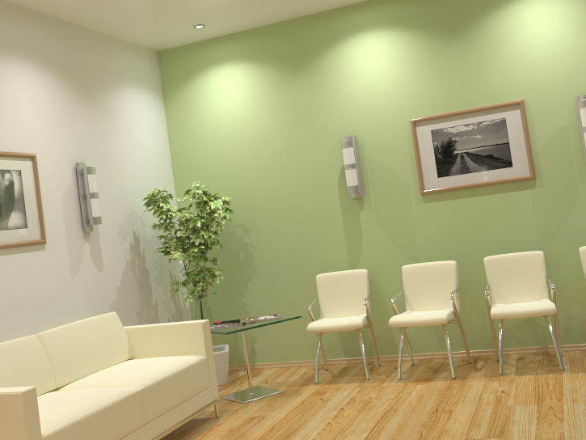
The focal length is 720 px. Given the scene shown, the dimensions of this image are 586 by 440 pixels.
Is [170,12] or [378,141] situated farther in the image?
[378,141]

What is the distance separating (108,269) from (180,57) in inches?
96.1

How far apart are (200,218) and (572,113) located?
3.51 metres

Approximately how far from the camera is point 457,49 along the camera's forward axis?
637 centimetres

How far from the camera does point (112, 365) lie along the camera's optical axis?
5.39 m

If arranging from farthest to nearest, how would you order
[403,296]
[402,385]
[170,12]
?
[403,296], [170,12], [402,385]

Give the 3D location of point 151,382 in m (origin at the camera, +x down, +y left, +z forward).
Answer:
(1.06, 0.92, 4.73)

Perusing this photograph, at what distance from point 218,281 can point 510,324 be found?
2618mm

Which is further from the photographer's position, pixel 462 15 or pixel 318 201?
pixel 318 201

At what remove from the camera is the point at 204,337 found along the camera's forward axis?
545cm

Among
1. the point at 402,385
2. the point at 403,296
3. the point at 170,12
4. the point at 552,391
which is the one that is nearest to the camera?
the point at 552,391

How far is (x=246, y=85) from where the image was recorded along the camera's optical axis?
7093 millimetres

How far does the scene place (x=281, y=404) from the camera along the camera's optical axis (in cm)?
565

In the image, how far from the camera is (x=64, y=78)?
590 cm

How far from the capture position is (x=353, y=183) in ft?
21.7

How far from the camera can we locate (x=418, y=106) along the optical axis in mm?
6515

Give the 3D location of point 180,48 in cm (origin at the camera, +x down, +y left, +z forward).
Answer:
(-177, 116, 733)

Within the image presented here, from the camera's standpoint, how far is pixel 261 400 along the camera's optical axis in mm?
5867

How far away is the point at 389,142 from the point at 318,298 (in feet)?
5.20

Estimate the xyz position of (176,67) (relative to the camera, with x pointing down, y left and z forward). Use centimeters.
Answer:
(-158, 121, 735)

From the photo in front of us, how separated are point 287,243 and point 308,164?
0.80 meters

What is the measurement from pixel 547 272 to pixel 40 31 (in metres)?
4.69

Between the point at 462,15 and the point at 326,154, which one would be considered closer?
the point at 462,15
